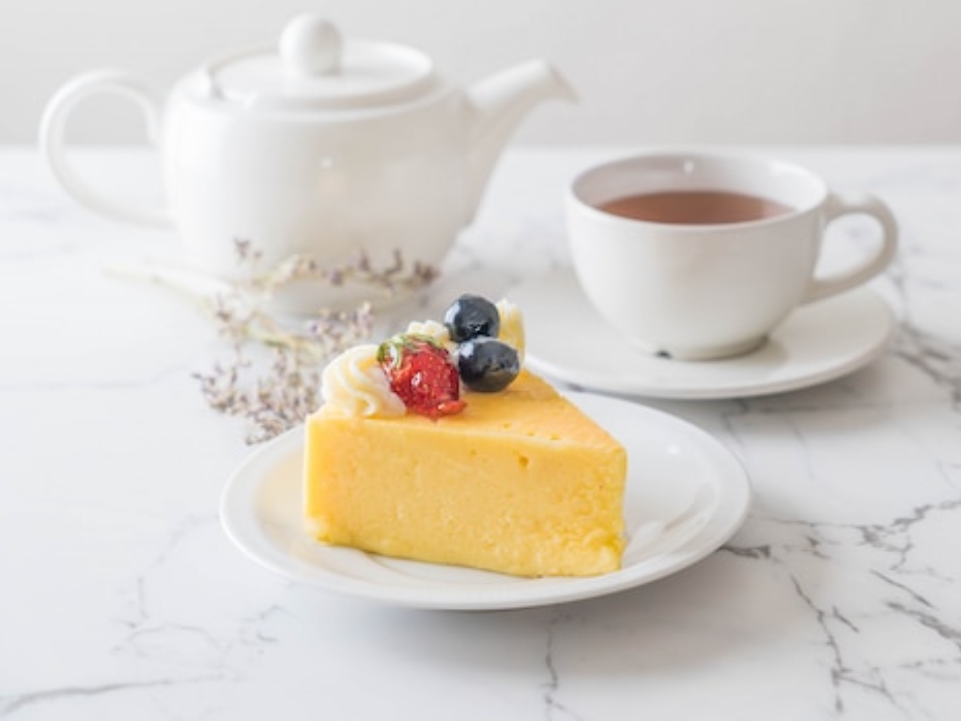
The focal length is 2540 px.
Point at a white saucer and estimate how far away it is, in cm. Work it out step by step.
Pixel: (656, 519)
Opposite edges: (234, 544), (747, 498)
Span in the image = √((747 - 234)² + (544 - 498)²) = 515 px
True span ≈ 16.1 cm
Distance = focal length × true span / span in the image = 2540 × 16.1 / 515 = 79.4 cm
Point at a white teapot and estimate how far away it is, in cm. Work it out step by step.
Pixel: (313, 151)
Opposite edges: (52, 168), (573, 98)
Span in the image = √((573 - 52)² + (168 - 98)²) = 526 px
True span ≈ 20.0 cm
Distance = focal length × true span / span in the image = 2540 × 20.0 / 526 = 96.6 cm
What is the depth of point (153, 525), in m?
0.816
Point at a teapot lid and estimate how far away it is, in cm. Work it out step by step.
Pixel: (319, 73)
Opposite edges: (199, 75), (435, 71)
Span in the image = √((435 - 199)² + (75 - 71)²) = 236 px
True span ≈ 9.0 cm
Distance = focal length × true span / span in the image = 2540 × 9.0 / 236 = 96.9 cm
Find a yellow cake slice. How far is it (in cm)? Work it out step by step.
Pixel: (470, 480)
Opposite edges: (308, 455), (623, 500)
Span in the image = √((623 - 308)² + (500 - 455)²) = 318 px
True span ≈ 9.8 cm
Distance = focal length × true span / span in the image = 2540 × 9.8 / 318 = 78.3 cm
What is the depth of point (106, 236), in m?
1.077
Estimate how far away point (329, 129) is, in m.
0.948
